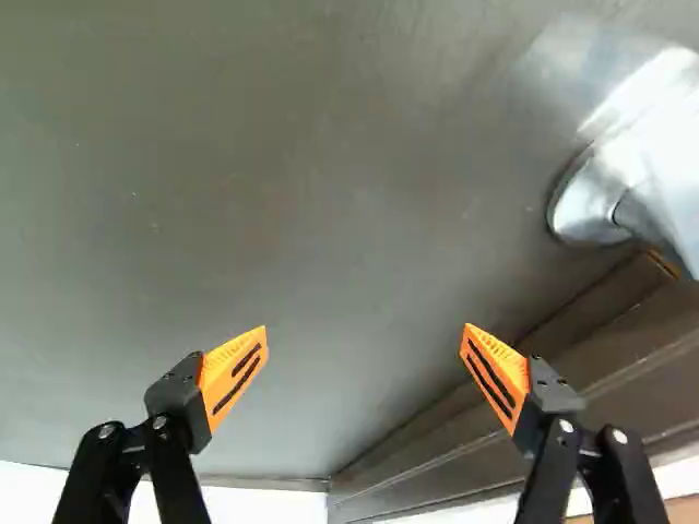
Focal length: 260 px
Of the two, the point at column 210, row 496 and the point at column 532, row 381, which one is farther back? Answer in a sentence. Of the point at column 210, row 496 and the point at column 532, row 381, the camera is farther from the point at column 210, row 496.
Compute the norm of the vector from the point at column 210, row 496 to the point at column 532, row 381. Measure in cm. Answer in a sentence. The distance of the point at column 210, row 496 from the point at column 532, row 381 is about 88.1cm.
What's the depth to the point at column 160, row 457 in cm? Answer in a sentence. The distance from the camera to the point at column 160, row 457 is 9.1cm.
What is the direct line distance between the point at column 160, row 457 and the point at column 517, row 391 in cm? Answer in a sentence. The segment joining the point at column 160, row 457 and the point at column 517, row 391 has a length of 14.8cm.
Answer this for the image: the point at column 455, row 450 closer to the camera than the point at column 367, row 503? yes
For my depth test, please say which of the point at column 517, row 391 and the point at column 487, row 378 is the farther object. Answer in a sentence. Of the point at column 517, row 391 and the point at column 487, row 378, the one sitting further away is the point at column 487, row 378.
